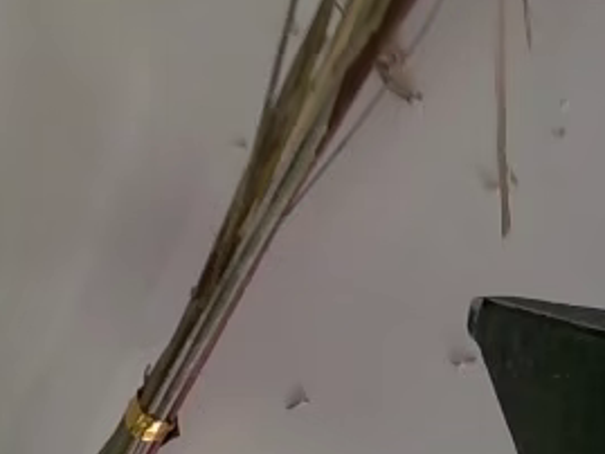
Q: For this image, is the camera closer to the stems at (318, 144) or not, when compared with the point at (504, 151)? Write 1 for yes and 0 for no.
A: 1
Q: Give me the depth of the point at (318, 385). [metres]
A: 0.16
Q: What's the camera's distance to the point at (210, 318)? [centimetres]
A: 14
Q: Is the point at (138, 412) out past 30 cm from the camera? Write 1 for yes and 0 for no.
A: 0
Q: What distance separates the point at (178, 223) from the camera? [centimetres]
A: 16
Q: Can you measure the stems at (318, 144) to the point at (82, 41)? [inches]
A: 2
